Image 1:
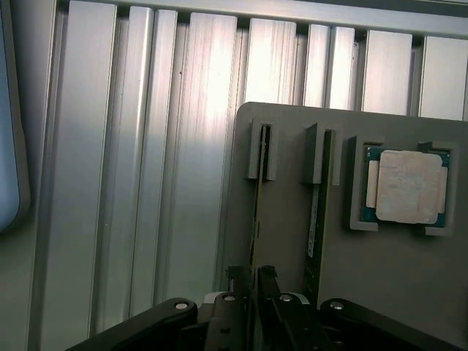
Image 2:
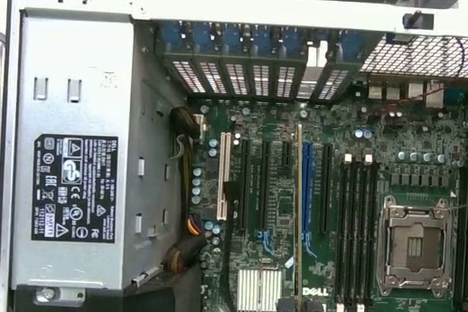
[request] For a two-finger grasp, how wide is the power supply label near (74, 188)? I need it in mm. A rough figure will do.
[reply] About 50 millimetres.
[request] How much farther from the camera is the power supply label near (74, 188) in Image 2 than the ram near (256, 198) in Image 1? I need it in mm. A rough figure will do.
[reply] 48 millimetres.
